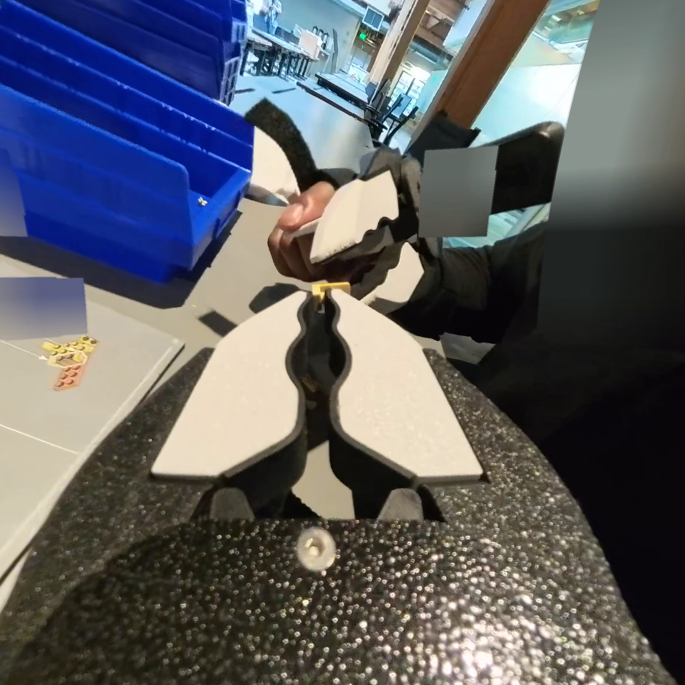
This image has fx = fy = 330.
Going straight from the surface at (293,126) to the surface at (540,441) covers 11.2 inches.
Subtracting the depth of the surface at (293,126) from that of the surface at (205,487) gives -4.8 inches.
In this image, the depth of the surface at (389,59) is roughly 176.2 inches.
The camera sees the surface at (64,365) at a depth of 7.0 inches.
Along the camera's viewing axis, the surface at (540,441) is 10.8 inches out.
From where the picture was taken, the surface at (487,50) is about 48.9 inches away.
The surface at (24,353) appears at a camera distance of 6.7 inches.
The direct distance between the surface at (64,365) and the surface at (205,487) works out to 6.9 inches.
